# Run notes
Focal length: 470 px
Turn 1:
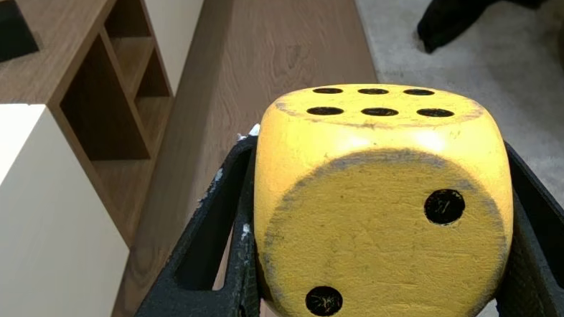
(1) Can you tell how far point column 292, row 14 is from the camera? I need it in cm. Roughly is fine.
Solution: 139 centimeters.
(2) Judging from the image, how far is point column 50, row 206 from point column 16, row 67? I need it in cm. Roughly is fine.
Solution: 17 centimeters.
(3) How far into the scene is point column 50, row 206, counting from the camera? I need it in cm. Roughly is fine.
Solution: 52 centimeters.
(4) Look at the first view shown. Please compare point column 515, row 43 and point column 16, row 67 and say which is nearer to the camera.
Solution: Point column 16, row 67.
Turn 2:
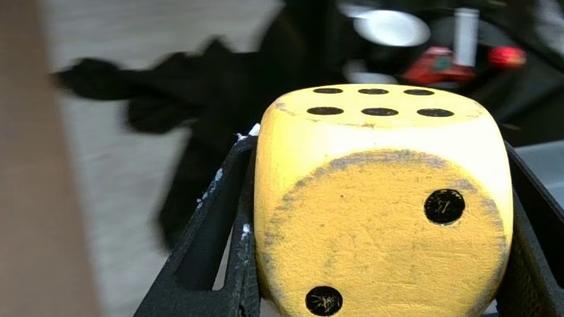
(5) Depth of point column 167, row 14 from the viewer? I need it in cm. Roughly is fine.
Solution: 158 centimeters.
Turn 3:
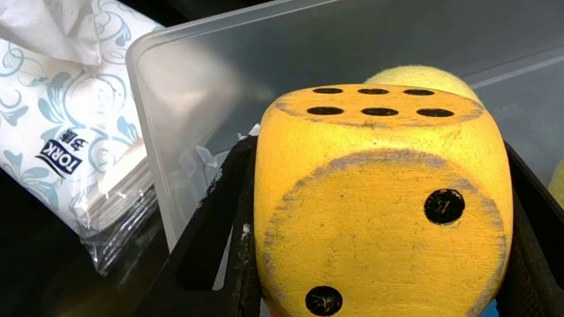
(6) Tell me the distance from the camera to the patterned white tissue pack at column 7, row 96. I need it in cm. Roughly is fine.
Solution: 22 centimeters.
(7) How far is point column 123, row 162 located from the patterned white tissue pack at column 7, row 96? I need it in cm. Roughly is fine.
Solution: 6 centimeters.
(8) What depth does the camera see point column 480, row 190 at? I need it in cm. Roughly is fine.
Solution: 8 centimeters.
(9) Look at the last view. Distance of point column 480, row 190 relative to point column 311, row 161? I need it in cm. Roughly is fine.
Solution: 3 centimeters.
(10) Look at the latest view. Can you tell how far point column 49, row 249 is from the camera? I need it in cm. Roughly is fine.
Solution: 22 centimeters.
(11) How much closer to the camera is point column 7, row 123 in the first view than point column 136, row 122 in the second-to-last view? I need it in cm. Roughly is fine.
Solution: 70 centimeters.
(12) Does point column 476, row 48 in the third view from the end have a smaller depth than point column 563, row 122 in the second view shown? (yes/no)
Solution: No.
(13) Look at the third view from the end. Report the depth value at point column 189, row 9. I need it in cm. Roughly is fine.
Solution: 111 centimeters.
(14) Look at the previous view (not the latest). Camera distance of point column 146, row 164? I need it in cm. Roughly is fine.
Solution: 116 centimeters.
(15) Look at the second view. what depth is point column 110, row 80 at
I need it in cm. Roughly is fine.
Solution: 127 centimeters.
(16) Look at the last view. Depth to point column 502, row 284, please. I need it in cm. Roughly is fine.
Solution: 10 centimeters.
